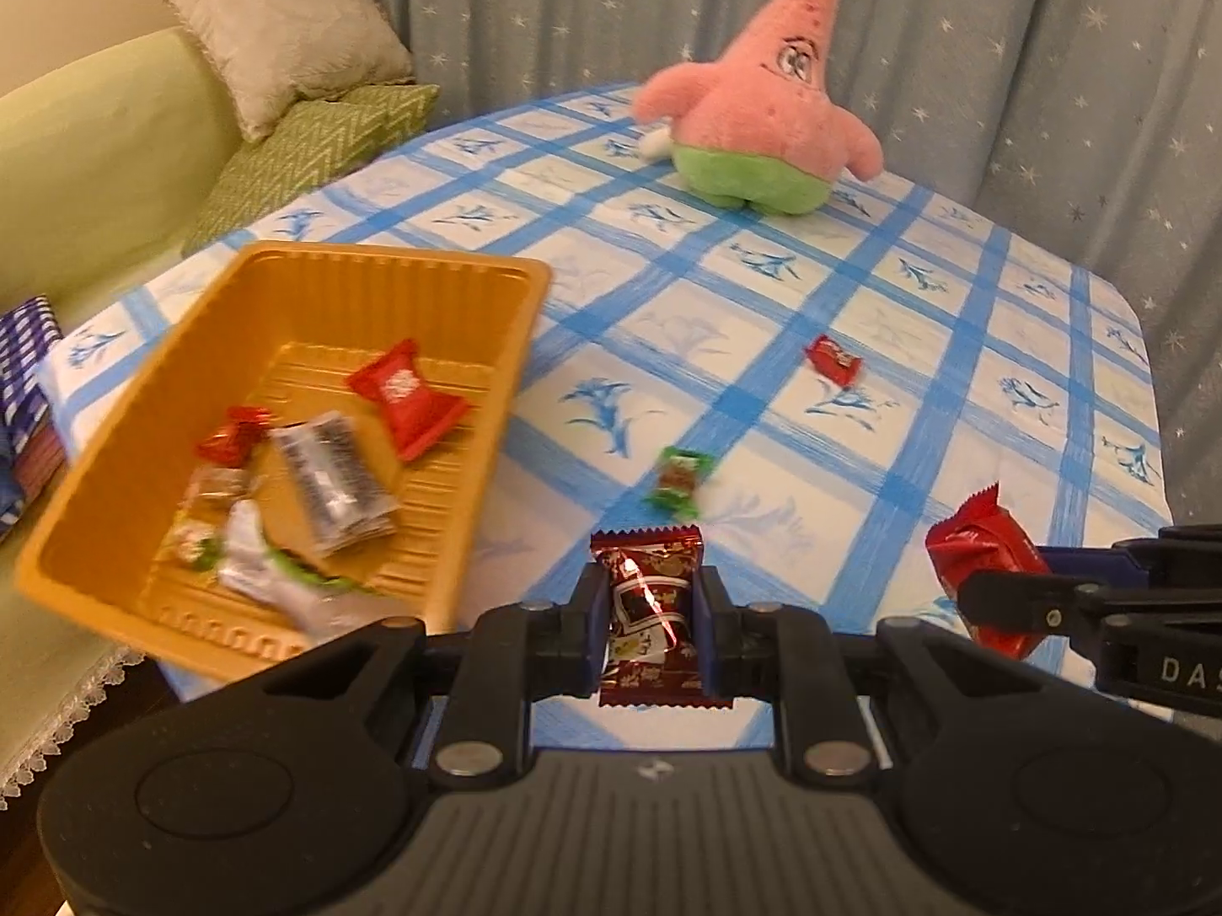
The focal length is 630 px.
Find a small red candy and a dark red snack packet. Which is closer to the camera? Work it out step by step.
Small red candy: pixel (833, 361), depth ≈ 41.3 cm
Dark red snack packet: pixel (651, 580), depth ≈ 15.2 cm
Compare the depths: 15.2 < 41.3
Closer: dark red snack packet
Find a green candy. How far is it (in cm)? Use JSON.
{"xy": [677, 479], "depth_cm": 32.3}
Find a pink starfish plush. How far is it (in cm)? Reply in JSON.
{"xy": [769, 116], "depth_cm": 48.7}
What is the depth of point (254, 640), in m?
0.232
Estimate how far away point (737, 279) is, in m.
0.490
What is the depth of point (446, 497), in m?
0.309
